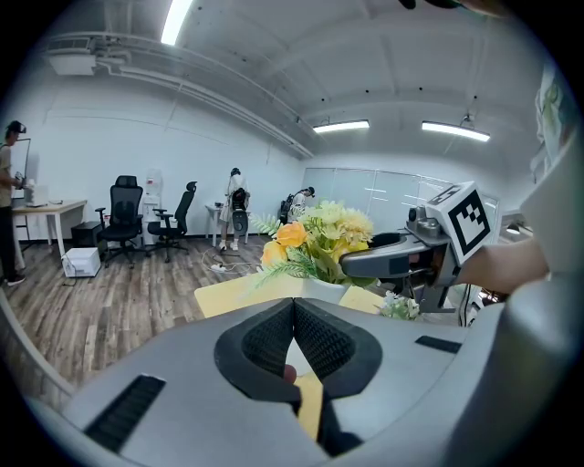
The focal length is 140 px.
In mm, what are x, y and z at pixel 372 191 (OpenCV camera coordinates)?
(2213, -1061, 3438)

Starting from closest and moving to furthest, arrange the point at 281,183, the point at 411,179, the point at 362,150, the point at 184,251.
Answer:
1. the point at 184,251
2. the point at 411,179
3. the point at 362,150
4. the point at 281,183

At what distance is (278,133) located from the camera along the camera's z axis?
10.740 feet

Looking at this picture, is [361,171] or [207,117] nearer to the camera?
[207,117]

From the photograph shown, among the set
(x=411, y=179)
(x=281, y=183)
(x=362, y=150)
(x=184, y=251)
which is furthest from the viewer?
(x=281, y=183)

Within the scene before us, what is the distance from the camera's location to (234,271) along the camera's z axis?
1.979 m

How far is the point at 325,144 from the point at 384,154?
2.024 metres

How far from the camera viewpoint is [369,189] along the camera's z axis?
3.501 m

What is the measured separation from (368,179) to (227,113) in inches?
160.70

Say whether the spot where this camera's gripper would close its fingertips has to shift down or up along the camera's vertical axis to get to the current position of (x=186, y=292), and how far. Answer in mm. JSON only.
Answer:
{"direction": "down", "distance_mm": 666}

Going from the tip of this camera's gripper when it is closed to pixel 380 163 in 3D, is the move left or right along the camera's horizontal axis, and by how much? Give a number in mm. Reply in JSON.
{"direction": "right", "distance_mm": 2432}

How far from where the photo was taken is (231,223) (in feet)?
8.656

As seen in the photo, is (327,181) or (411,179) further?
(327,181)

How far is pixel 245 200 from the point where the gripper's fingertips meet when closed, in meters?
2.743

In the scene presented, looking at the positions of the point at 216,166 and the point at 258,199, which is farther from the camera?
the point at 258,199

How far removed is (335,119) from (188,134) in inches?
152.87

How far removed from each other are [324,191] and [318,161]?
3.824ft

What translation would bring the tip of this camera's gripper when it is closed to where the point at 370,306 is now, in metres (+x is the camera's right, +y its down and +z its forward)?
(0.329, 0.277, 0.394)

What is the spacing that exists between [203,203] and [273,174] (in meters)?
2.260

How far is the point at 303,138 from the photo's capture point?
431.7cm

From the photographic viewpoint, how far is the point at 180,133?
2010 millimetres

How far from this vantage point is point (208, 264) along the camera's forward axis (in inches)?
77.81

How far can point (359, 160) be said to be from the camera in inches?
142.69

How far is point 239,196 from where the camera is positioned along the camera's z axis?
2442mm

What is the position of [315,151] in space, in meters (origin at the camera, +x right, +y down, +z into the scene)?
(0.822, -2.846, 4.581)

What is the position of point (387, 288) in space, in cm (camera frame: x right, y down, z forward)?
(187.0, 115.5, 230.0)

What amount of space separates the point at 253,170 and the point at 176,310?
3.610m
